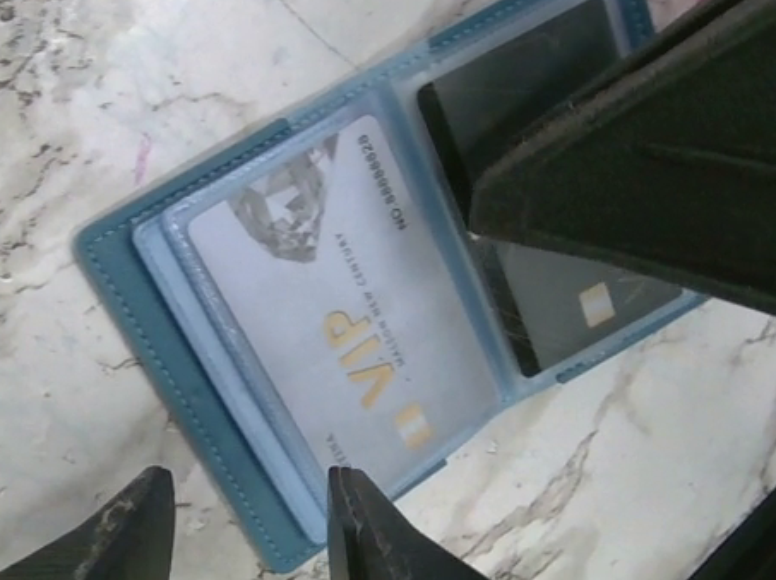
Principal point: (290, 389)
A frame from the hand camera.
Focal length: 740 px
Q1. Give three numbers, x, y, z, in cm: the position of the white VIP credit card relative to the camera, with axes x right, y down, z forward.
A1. (0.6, -3.5, 18.6)

